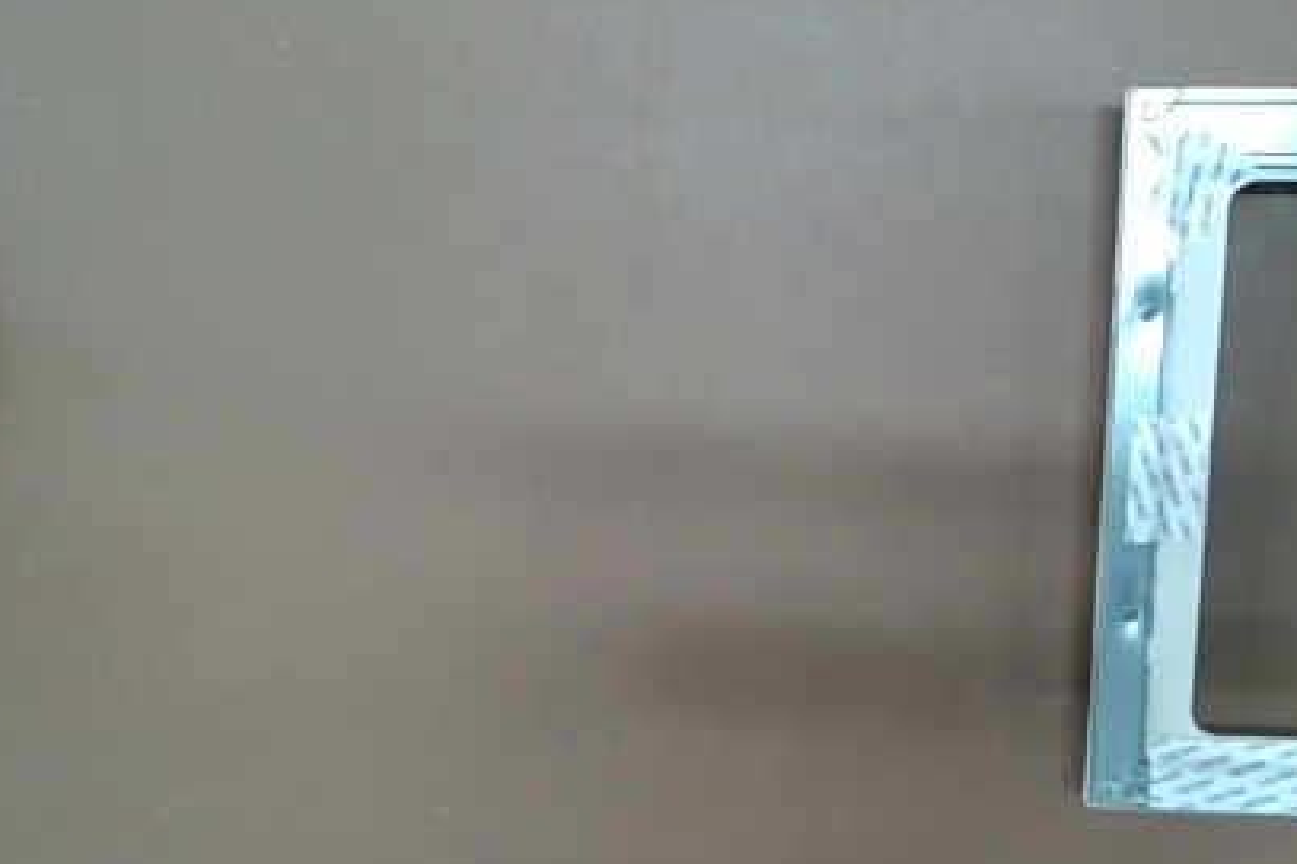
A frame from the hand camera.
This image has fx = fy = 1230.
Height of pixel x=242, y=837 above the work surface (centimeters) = 0.0
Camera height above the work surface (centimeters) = 51.9
